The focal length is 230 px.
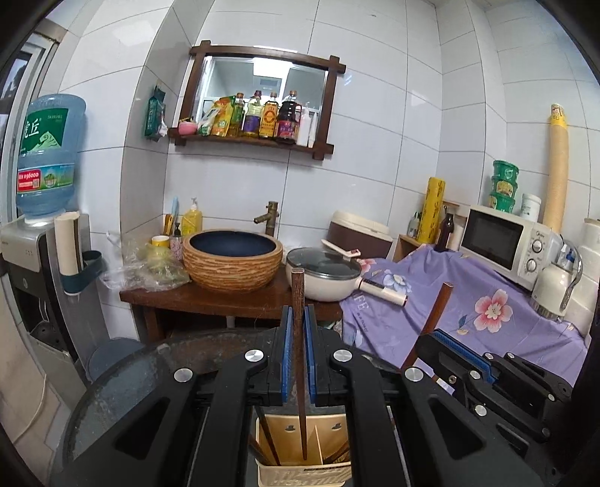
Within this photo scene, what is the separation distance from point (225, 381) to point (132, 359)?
1.693 ft

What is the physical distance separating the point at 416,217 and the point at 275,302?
3.062ft

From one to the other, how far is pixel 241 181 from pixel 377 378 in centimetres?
106.5

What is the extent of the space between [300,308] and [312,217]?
1.04 meters

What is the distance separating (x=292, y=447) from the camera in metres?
0.23

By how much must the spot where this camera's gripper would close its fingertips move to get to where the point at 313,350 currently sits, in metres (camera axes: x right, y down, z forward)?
(0.005, 0.003, -0.048)

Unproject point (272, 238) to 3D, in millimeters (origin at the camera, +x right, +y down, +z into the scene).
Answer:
(-117, -58, 960)

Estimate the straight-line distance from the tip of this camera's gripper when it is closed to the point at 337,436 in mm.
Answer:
245

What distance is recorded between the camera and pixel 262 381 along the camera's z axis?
71 mm

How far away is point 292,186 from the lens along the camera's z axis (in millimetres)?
1071

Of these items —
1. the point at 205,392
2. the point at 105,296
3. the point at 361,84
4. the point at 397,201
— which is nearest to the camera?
the point at 205,392

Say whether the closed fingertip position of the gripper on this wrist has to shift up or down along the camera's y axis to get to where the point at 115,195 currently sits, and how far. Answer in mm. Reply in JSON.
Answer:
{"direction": "up", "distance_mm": 224}

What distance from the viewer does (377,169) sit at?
1.11 m

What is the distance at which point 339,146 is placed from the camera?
41.14 inches

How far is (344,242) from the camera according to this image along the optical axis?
961 millimetres

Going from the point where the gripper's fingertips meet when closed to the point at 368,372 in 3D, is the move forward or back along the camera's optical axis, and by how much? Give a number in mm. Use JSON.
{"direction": "back", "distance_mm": 62}

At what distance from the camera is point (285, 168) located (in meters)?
1.04

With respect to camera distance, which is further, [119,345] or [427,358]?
[119,345]

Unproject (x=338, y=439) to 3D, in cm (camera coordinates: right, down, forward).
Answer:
(5.4, 26.0, 23.6)

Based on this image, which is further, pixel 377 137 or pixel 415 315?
pixel 377 137

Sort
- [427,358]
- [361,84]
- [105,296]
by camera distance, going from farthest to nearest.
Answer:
[361,84] → [105,296] → [427,358]

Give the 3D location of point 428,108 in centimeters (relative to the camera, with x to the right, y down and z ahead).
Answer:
(78.4, -87.8, 103.3)

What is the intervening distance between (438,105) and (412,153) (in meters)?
0.44

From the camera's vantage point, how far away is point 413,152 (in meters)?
1.11

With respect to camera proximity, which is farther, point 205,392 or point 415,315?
point 415,315

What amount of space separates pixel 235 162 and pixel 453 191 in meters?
1.16

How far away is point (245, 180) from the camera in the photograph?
1019 millimetres
